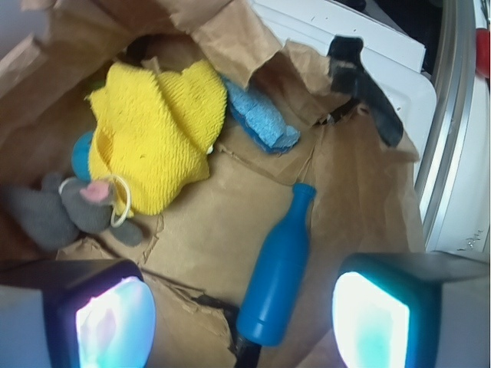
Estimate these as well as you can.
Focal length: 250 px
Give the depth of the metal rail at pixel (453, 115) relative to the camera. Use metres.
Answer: Roughly 0.208 metres from the viewpoint.
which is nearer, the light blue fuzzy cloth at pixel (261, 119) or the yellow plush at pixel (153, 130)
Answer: The yellow plush is closer.
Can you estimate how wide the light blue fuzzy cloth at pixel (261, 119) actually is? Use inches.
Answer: Around 1.1 inches, I'd say.
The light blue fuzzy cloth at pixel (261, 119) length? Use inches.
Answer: I'd say 2.8 inches.
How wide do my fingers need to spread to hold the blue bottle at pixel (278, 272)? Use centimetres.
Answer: I'd say 3.1 centimetres.
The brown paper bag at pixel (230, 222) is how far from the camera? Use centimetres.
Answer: About 19.1 centimetres from the camera.
